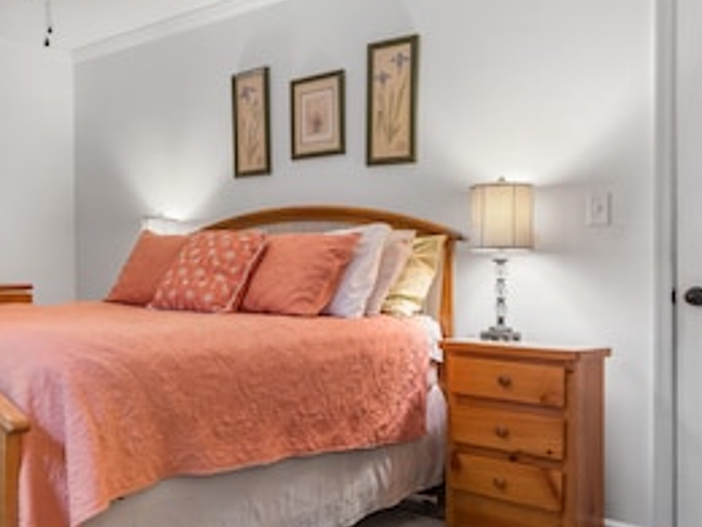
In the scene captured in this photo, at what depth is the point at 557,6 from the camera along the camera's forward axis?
3.52 m

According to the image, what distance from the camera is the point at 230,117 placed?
4.61 m

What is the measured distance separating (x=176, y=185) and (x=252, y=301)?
163 cm

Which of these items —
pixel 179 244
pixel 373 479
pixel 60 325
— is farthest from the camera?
pixel 179 244

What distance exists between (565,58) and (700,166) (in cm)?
66

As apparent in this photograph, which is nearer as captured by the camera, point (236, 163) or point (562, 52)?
point (562, 52)

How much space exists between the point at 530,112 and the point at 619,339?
3.13 feet

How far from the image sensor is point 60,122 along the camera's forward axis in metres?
5.44

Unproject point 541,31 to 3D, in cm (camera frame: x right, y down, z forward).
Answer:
(73, -94, 356)

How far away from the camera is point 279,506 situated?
2709 mm

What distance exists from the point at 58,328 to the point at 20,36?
3.19 m

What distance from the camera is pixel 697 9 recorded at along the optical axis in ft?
10.5

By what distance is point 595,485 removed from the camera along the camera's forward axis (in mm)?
3257

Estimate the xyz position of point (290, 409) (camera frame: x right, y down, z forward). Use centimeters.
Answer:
(-21, 46, 266)

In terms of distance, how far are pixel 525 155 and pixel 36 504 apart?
2465mm

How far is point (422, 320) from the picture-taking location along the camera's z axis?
357cm

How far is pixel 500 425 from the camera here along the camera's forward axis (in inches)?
126

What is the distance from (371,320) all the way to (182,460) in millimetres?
1237

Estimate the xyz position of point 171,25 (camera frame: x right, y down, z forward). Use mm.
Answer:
(-1087, -1435, 4851)

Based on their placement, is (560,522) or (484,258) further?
(484,258)

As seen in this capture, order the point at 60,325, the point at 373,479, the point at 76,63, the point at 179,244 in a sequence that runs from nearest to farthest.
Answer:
the point at 60,325 < the point at 373,479 < the point at 179,244 < the point at 76,63

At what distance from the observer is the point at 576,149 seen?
349cm
